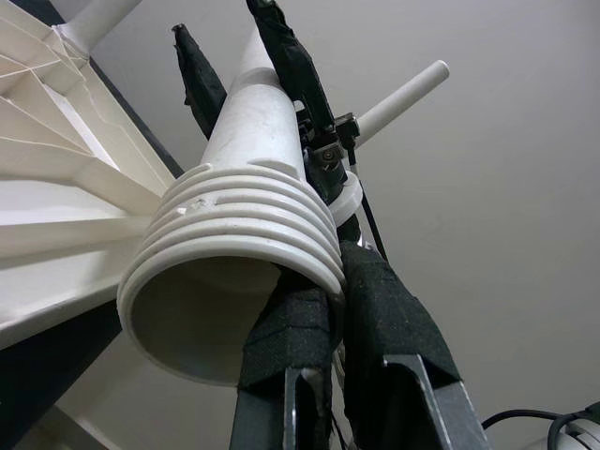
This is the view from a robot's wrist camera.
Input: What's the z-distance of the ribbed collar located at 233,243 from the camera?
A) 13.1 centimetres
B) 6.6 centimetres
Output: B)
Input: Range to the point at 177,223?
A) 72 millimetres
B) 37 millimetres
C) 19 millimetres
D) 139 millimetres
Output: A)
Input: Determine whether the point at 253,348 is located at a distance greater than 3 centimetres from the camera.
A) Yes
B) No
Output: A)
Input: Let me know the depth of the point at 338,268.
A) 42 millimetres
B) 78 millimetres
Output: B)
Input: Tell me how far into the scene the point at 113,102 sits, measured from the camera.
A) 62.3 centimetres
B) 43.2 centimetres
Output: B)
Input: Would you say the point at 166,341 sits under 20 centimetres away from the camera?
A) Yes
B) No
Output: A)
